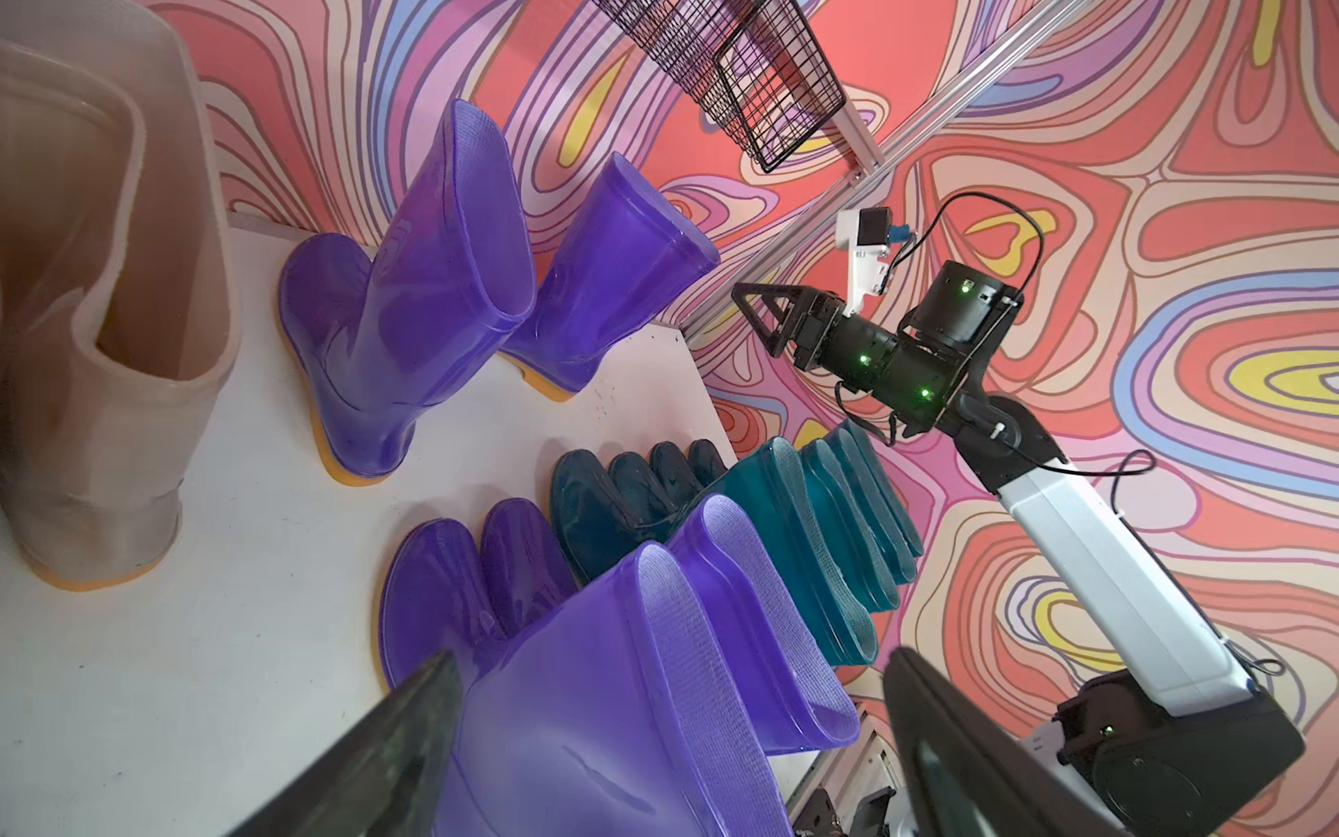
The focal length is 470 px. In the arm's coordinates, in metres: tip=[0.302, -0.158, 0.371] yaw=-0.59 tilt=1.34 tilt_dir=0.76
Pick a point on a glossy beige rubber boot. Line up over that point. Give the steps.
Glossy beige rubber boot: at (132, 381)
Where the gripper would land: (251, 829)
Gap right in the picture ≈ -0.119 m
Gap up in the picture ≈ 0.065 m
Picture right, in the arm's axes = (cos(yaw), sin(yaw)) = (cos(-0.59), sin(-0.59)) = (0.831, -0.556)
Picture up, in the arm's axes = (-sin(yaw), cos(yaw)) = (0.556, 0.831)
Move = gap right * picture right + gap up * picture up = -0.119 * (0.831, -0.556) + 0.065 * (0.556, 0.831) = (-0.063, 0.120) m
Goal = tip + move = (0.302, -0.158) + (-0.063, 0.120) = (0.239, -0.038) m
Length of the move = sqrt((-0.063)^2 + 0.120^2) = 0.136 m
Already lined up (within 0.02 m)? 0.136 >= 0.02, so no
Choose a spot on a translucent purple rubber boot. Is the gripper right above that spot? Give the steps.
Translucent purple rubber boot: at (392, 323)
Where the gripper would land: (251, 829)
Gap right in the picture ≈ -0.078 m (measured in the arm's xy plane; from this camera angle, the point appears right of the landing spot)
Gap up in the picture ≈ 0.210 m
Picture right, in the arm's axes = (cos(yaw), sin(yaw)) = (cos(-0.59), sin(-0.59)) = (0.831, -0.556)
Picture up, in the arm's axes = (-sin(yaw), cos(yaw)) = (0.556, 0.831)
Move = gap right * picture right + gap up * picture up = -0.078 * (0.831, -0.556) + 0.210 * (0.556, 0.831) = (0.052, 0.218) m
Goal = tip + move = (0.302, -0.158) + (0.052, 0.218) = (0.354, 0.060) m
Length of the move = sqrt(0.052^2 + 0.218^2) = 0.224 m
Lined up (within 0.02 m)? 0.224 >= 0.02, so no
